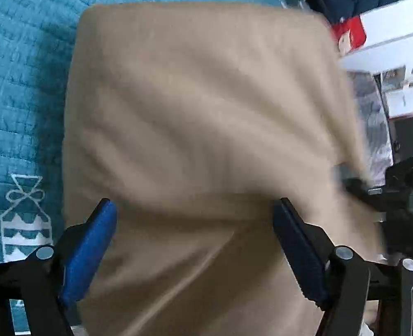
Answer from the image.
Can you tell how much farther the camera is from the surface at column 74, row 2 than from the surface at column 99, row 244? -> 8.1 cm.
what depth is the surface at column 133, row 253 at -> 12.6 cm.
Now find how far the surface at column 133, row 253 is from the surface at column 360, row 66. -> 206.4 cm.
Give me the direct distance from the surface at column 99, row 244 to the surface at column 327, row 12. -> 109.8 cm.
distance from the surface at column 74, row 2 to the surface at column 143, row 193? -> 19.4 cm.
the surface at column 342, row 28 further from lens than the surface at column 143, row 193
(yes/no) -> Yes.
Is the surface at column 360, row 66 in excess of 120 cm from the lens? (yes/no) -> Yes.
